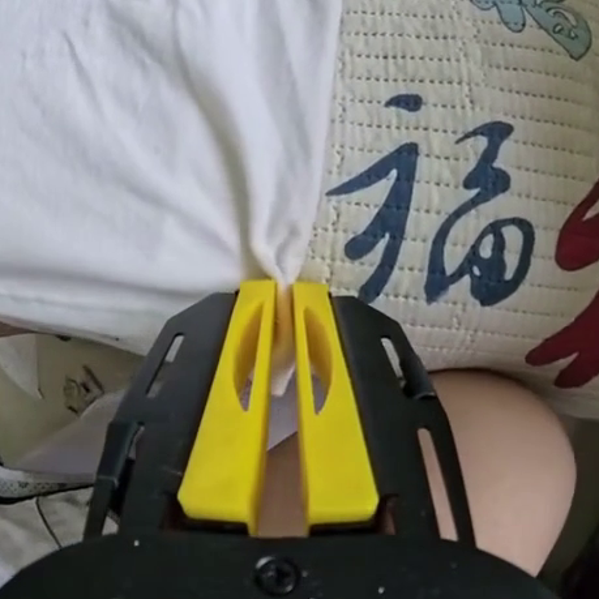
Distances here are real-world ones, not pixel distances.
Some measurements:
### What's the length of the vector from the spot at pixel column 178, row 416 to the spot at pixel column 440, row 585? Round it.
~0.06m.

### Q: distance between the spot at pixel column 80, row 292 and the spot at pixel column 432, row 42? Round it.
~0.24m.

### The spot at pixel column 80, row 292 is it farther from camera than the spot at pixel column 440, row 51? Yes or no?
Yes.

